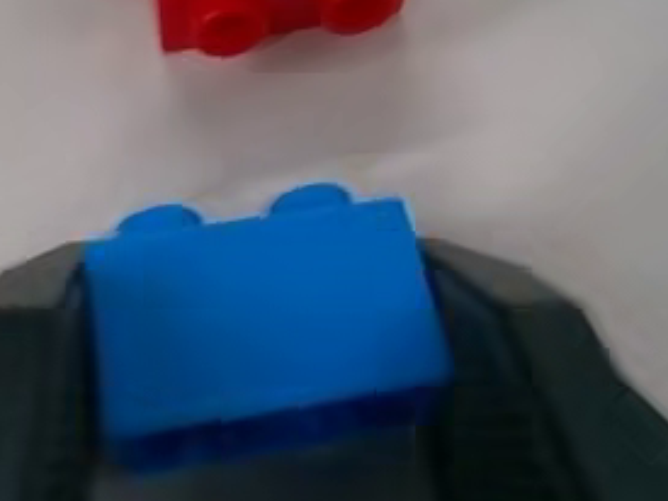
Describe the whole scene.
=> A blue toy brick with studs sits between the dark jaws of a gripper. Behind it is a plain white surface, and a red studded brick is partly cut off by the top edge of the photo.
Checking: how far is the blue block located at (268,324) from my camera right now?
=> 8.4 cm
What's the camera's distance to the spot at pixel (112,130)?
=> 11.9 cm
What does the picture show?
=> A dark gripper holds a blue toy brick over a white surface, with part of a red brick visible at the top.
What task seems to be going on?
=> Handling toy bricks with a gripper
